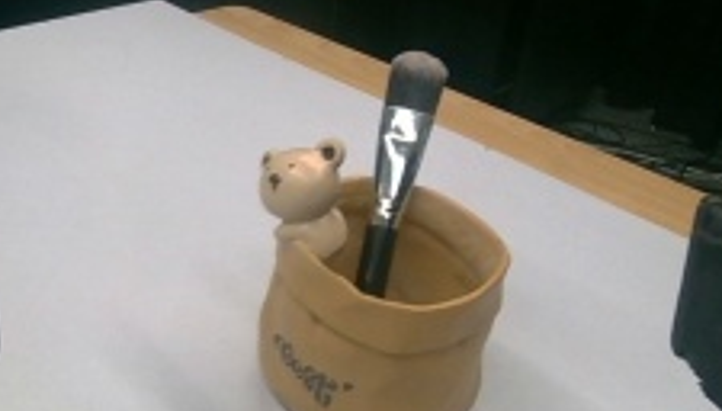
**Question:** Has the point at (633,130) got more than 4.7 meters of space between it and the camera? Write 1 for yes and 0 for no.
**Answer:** 0

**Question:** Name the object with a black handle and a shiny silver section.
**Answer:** A makeup brush

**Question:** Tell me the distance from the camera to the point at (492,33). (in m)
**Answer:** 1.617

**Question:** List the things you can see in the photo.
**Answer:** There is a tan pot with a bear figure on its rim, a makeup brush standing in it, a white tabletop with a wooden strip behind it, and a dark object at the right edge.

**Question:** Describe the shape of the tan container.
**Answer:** It is a rounded, roughly cylindrical pot with an open top and a folded, uneven rim.

